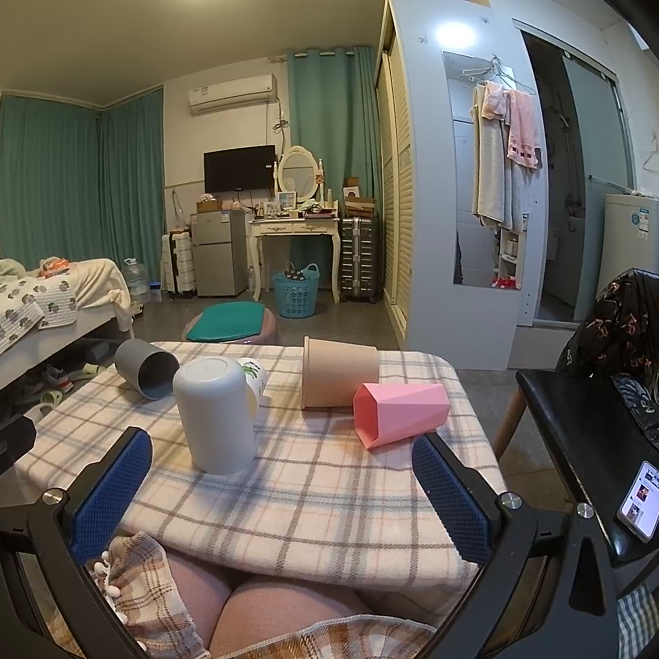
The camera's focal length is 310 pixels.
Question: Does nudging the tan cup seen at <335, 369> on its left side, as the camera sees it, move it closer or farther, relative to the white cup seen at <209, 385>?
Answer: Farther

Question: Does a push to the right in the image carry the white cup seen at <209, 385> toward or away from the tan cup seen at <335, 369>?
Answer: Toward

